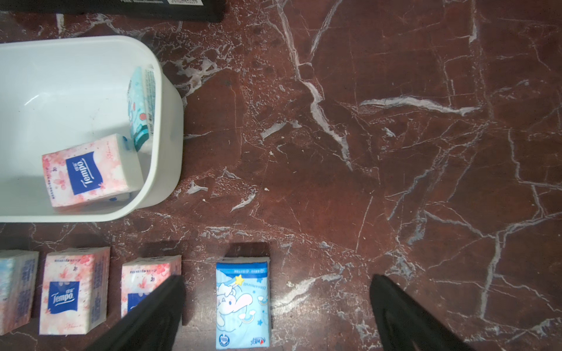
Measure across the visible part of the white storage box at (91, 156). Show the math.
Real size ≈ 16.4 cm
Opposite edges: (91, 37), (91, 221)
Size in pixels = 221 - 37 = 184 px
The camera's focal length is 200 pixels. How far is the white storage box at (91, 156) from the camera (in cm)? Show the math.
Distance = focal length × real size / size in pixels = 200 × 16.4 / 184 = 17.8 cm
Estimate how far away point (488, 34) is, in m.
0.232
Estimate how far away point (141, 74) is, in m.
0.200
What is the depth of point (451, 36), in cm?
23.5
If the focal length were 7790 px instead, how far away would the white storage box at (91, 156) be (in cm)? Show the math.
Distance = focal length × real size / size in pixels = 7790 × 16.4 / 184 = 694.3 cm
